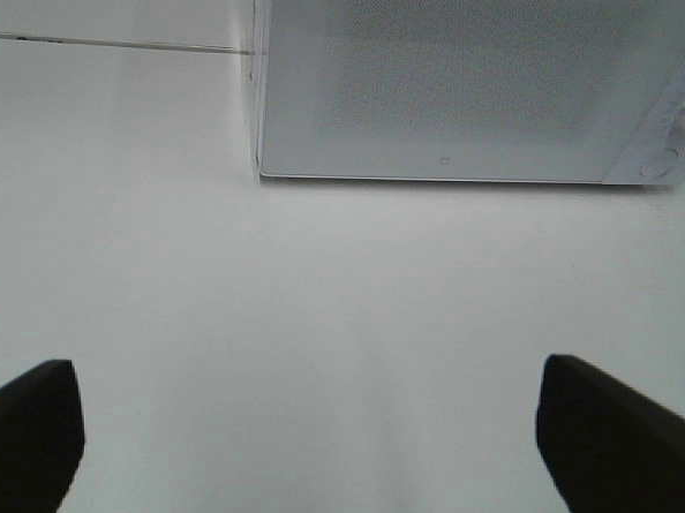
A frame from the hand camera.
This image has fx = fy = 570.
Prompt: From where this photo was taken, how far away is the microwave at [475, 91]? Give it in m. Leave out the unit.
Response: 0.459

Prompt: Which way, up or down in the wrist camera picture, should the jaws move so they point straight at the microwave at [475, 91]?
Response: up

Prompt: how much left or right till im lined up with the microwave at [475, 91]
Give it in m.
Response: right: 0.135

